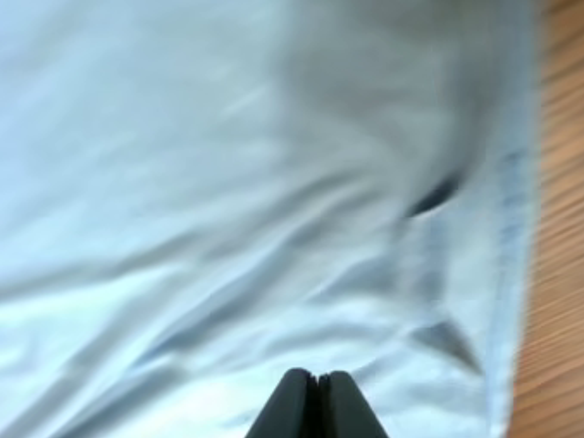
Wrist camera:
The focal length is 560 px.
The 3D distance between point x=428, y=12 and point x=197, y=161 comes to 0.092 meters.
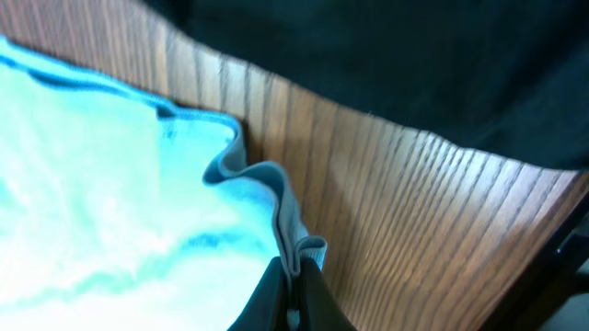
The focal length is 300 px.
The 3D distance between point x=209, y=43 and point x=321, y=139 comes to 0.062 meters.
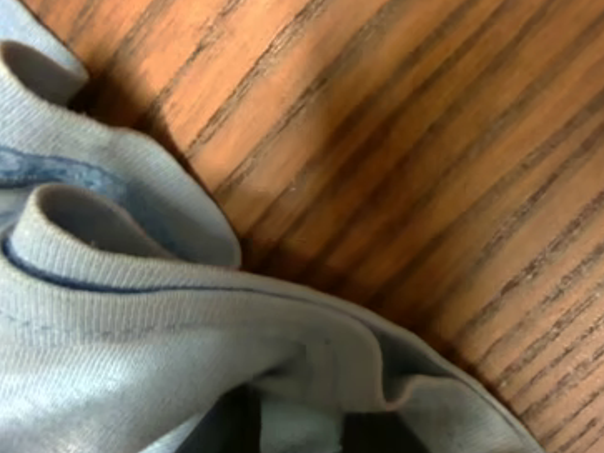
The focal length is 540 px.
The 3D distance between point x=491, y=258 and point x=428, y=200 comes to 0.014 meters.
